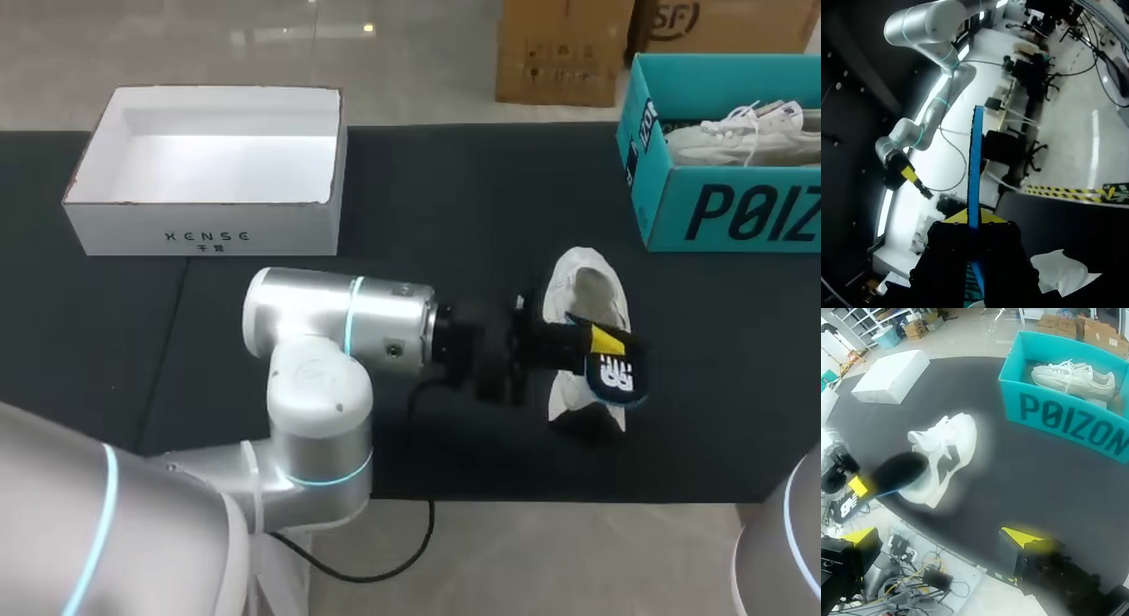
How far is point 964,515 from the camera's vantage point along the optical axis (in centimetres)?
41.7

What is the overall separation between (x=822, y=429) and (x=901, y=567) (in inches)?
43.04

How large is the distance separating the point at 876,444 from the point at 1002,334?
8.142 ft

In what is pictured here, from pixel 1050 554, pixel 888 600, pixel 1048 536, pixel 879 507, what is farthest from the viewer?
pixel 879 507

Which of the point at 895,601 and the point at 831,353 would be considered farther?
the point at 831,353

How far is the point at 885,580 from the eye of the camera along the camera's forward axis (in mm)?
853

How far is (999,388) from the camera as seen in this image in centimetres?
54.7

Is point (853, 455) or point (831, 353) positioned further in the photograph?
point (831, 353)

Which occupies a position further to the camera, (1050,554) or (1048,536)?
(1048,536)

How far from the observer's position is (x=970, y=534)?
394mm

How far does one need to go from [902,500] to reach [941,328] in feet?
11.763

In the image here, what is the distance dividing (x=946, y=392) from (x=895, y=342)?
3.707 m

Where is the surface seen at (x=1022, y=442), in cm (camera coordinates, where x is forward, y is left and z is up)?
(45.4, -13.2, 5.5)

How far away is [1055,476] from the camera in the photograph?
1.305 feet

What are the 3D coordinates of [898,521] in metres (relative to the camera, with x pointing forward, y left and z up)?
(1.248, 0.630, -0.501)

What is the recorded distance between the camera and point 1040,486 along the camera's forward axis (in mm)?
399

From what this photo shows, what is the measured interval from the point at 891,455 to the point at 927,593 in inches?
38.87

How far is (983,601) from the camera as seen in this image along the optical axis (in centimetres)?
87.6

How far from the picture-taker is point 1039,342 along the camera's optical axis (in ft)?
1.416

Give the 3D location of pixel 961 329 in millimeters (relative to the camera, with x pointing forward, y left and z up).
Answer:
(2359, 102, 2373)

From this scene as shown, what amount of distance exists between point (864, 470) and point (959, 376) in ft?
1.798

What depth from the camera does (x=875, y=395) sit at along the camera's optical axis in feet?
2.128

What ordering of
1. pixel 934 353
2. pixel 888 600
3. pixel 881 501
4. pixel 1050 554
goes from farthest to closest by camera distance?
pixel 934 353 > pixel 888 600 > pixel 881 501 > pixel 1050 554
